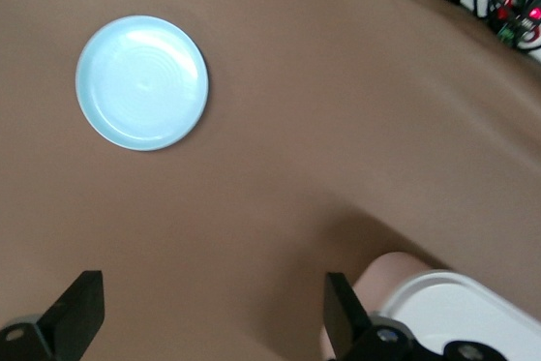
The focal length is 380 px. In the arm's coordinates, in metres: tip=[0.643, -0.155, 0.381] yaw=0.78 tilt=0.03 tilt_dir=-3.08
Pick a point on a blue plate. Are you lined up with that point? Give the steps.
Blue plate: pixel (142, 78)
Going straight down, the gripper lands at: (237, 176)
Gap right in the image: about -0.132 m
Gap up in the image: about 0.143 m
Image right, in the arm's axes = (cos(yaw), sin(yaw)) = (cos(0.78), sin(0.78)) = (0.711, 0.703)
Image up, in the arm's axes = (-sin(yaw), cos(yaw)) = (-0.703, 0.711)
Move = gap right * image right + gap up * image up = -0.132 * (0.711, 0.703) + 0.143 * (-0.703, 0.711) = (-0.194, 0.009) m
New position = tip + move = (0.643, -0.155) + (-0.194, 0.009) = (0.449, -0.146) m
Length of the move = sqrt((-0.194)^2 + 0.009^2) = 0.194 m
Lined up (within 0.02 m)? 0.194 >= 0.02, so no
